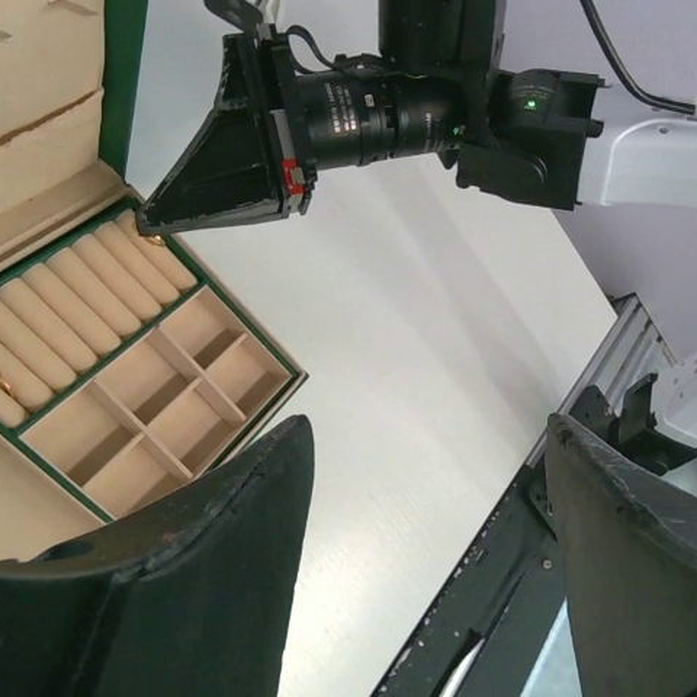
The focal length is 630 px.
> What is the projected distance from the fingertips to the box seen at (53, 371) along the approach direction?
Options: 83 millimetres | 125 millimetres
125 millimetres
> lateral offset of the box seen at (53, 371) from the gripper fingers?
Options: left by 205 millimetres | right by 205 millimetres
left by 205 millimetres
